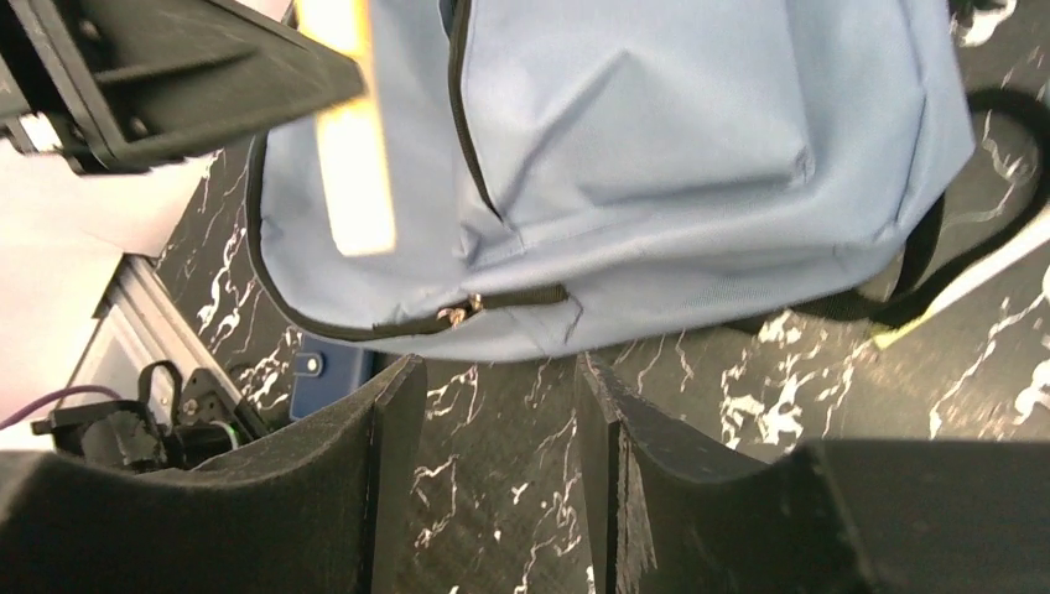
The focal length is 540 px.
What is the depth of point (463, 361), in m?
0.406
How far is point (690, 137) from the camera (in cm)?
21.8
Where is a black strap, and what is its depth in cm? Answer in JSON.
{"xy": [1015, 104], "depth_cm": 27.3}
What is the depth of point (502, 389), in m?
0.388
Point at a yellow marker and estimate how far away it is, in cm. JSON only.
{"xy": [348, 24], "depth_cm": 18.3}
